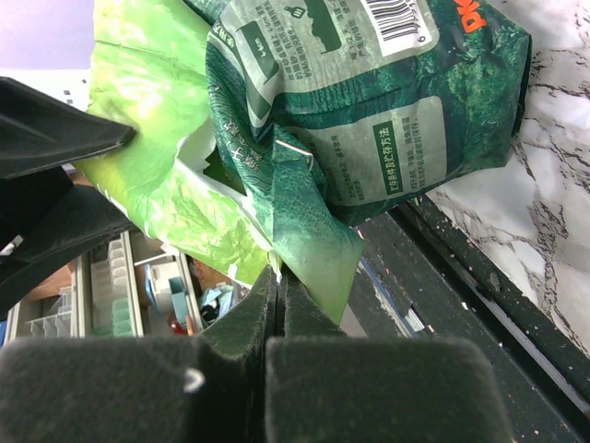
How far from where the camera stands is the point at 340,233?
128 mm

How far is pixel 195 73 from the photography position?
0.17m

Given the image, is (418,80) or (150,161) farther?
(150,161)

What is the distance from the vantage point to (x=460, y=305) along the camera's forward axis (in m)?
0.21

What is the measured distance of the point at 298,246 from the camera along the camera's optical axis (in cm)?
11.9

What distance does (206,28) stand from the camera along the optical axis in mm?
159

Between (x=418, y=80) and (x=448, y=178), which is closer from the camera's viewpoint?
(x=418, y=80)

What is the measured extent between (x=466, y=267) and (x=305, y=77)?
139 mm

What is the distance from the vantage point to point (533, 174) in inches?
5.79

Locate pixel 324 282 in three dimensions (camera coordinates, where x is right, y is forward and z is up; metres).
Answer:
(0.009, 0.122, -0.020)

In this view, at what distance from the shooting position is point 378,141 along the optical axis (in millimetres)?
135

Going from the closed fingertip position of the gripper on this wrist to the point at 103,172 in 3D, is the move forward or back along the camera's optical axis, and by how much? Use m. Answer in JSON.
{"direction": "forward", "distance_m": 0.045}

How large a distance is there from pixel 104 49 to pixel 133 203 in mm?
96

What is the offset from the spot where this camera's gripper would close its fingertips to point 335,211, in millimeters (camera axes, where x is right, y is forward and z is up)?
(22, 8, 25)

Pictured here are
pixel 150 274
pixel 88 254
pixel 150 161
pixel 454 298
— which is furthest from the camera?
pixel 88 254

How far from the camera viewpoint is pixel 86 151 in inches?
7.38

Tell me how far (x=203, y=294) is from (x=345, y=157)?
2230mm

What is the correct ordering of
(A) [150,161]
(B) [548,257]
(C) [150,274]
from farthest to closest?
1. (C) [150,274]
2. (A) [150,161]
3. (B) [548,257]

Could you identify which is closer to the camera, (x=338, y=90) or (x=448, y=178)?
(x=338, y=90)

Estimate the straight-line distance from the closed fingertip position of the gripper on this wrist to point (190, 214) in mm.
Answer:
45

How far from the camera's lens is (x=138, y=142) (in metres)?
0.19

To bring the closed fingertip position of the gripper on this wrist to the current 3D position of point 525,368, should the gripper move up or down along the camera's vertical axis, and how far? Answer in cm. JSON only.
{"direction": "down", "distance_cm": 5.2}

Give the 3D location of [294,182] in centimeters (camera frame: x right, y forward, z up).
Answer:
(-0.1, 12.5, 1.4)

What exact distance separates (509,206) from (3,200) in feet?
0.91

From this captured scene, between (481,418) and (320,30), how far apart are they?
0.12 metres

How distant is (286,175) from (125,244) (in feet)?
8.54

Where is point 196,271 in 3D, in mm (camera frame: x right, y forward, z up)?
(-643, 2311, -308)
